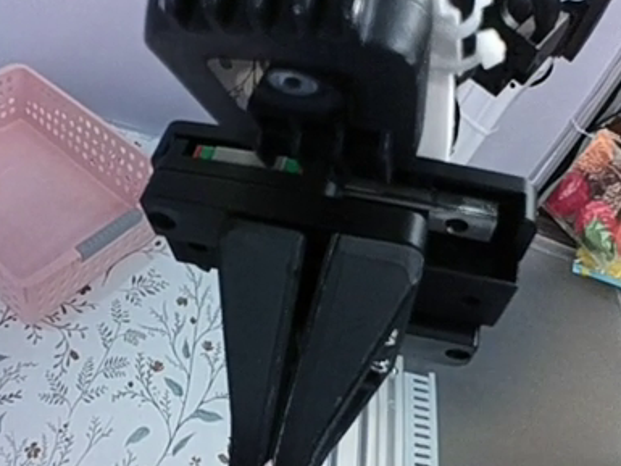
depth at the spot at (405,136) (centimetres): 8.6
camera range to the spot at (563,297) (centimetres): 75.9
depth of the spot at (510,336) (centimetres): 66.9
